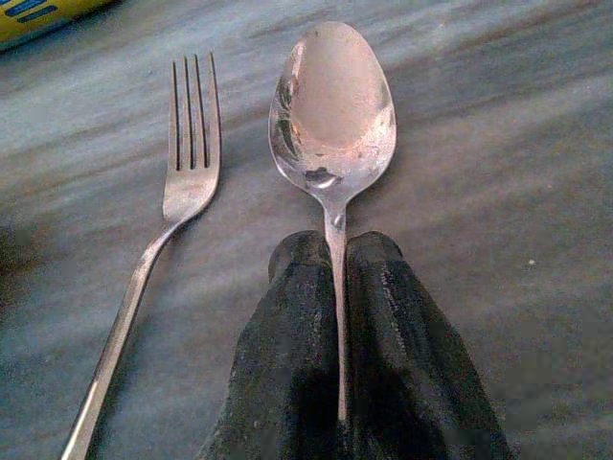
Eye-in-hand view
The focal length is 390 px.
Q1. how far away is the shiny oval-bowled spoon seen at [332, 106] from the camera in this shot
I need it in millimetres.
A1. 123

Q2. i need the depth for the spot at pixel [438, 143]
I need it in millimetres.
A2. 115

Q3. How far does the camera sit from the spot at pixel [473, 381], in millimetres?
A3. 65

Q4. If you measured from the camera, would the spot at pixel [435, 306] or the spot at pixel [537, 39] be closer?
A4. spot at pixel [435, 306]

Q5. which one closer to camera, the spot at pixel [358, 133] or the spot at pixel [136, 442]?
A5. spot at pixel [136, 442]

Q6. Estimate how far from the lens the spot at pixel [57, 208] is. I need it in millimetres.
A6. 157

